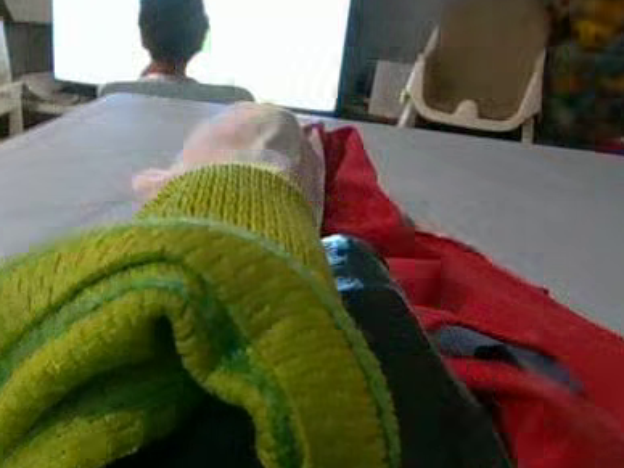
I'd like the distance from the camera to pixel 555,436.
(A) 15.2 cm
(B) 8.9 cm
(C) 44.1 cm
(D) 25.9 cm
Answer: D
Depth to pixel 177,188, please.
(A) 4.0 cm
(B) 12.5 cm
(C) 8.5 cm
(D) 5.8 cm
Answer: C
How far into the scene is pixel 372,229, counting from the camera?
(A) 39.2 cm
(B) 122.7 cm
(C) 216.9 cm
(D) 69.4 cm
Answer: A
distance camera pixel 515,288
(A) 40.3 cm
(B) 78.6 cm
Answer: A
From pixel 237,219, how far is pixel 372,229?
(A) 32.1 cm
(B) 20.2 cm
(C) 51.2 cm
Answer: A
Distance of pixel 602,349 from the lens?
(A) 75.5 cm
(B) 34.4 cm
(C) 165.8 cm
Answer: B
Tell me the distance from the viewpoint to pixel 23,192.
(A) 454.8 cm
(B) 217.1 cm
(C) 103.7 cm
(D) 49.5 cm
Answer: D
